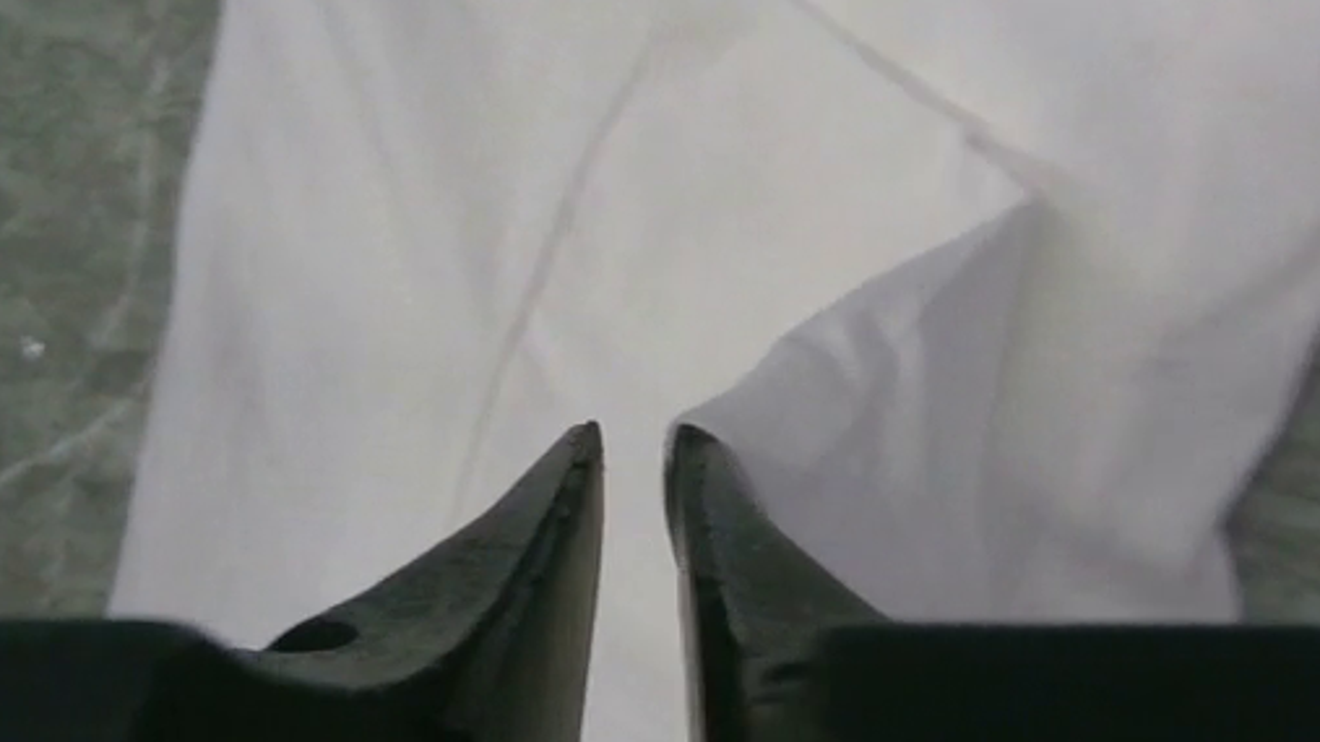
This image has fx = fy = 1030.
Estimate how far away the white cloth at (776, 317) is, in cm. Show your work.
Real span ≈ 27.8 cm
Edge pixels: (207, 103), (1235, 491)
Apparent span = √((1235 − 207)² + (491 − 103)²) = 1099 px
Depth = focal length × real span / apparent span = 1030 × 27.8 / 1099 = 26.1 cm
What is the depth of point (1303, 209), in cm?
22.0
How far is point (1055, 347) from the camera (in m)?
0.232
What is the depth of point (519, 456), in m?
0.254
